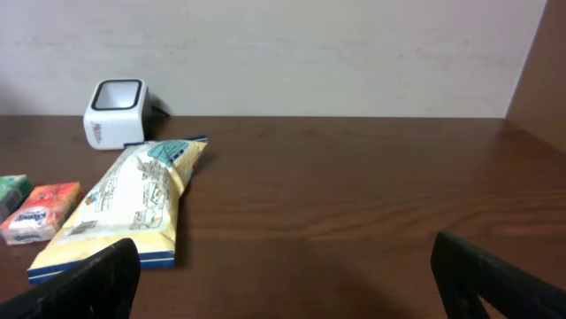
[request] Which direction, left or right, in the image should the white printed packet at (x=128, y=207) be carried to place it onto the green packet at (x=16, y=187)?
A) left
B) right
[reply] A
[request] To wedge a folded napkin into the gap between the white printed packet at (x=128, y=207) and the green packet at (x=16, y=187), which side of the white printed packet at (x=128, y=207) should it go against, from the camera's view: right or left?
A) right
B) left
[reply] B
